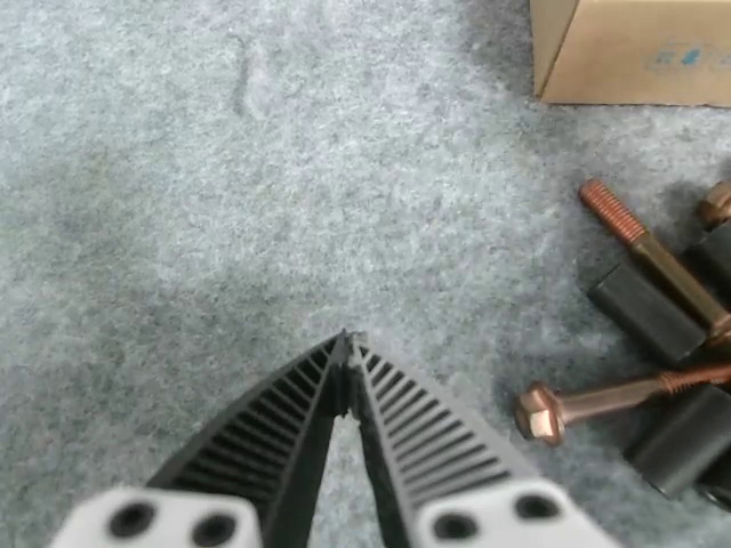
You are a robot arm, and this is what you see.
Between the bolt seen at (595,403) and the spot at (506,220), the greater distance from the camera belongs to the spot at (506,220).
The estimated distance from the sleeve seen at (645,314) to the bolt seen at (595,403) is three centimetres.
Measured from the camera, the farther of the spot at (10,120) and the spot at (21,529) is the spot at (10,120).
